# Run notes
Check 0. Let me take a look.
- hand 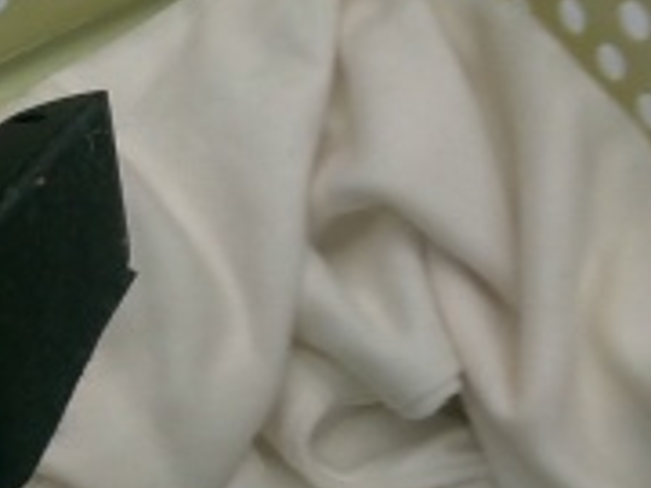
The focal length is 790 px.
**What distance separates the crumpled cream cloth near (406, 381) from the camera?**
0.160 meters

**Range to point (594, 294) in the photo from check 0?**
0.160 meters

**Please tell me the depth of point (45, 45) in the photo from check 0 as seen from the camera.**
0.228 meters

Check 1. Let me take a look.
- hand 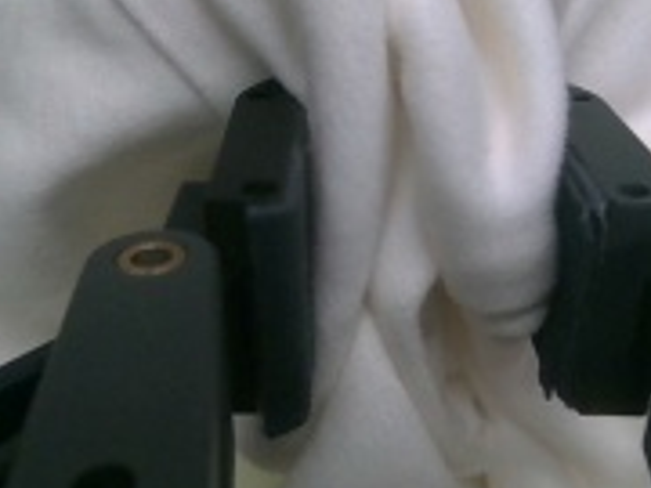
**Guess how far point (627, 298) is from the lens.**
0.085 meters

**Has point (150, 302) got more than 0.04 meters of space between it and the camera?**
Yes

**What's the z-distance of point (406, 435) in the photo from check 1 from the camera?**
0.099 meters

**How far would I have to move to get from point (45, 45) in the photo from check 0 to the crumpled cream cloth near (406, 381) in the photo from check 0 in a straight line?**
0.146 meters

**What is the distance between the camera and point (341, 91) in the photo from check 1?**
0.091 meters

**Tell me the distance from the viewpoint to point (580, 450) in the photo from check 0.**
0.150 meters

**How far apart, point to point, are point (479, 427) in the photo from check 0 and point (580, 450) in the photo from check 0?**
0.022 meters

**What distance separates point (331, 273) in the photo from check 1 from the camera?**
0.096 meters

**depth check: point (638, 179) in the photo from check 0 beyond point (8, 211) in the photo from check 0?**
Yes

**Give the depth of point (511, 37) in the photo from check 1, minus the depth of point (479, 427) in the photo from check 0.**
-0.072 meters

